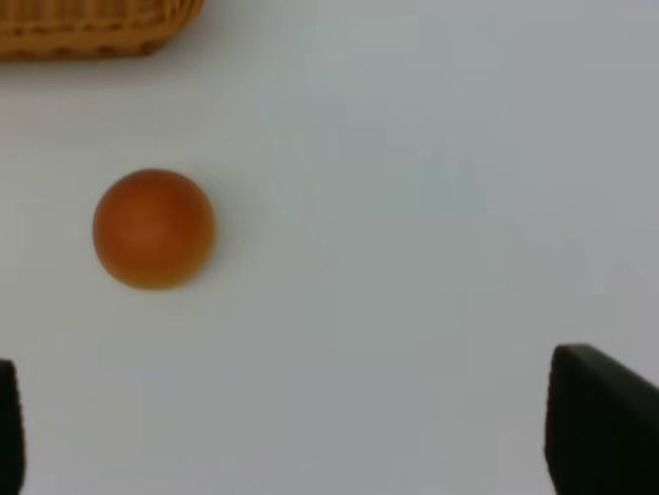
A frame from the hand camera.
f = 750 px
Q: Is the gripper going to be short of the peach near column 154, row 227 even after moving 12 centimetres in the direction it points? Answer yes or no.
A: Yes
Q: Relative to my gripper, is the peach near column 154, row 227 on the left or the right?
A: Left
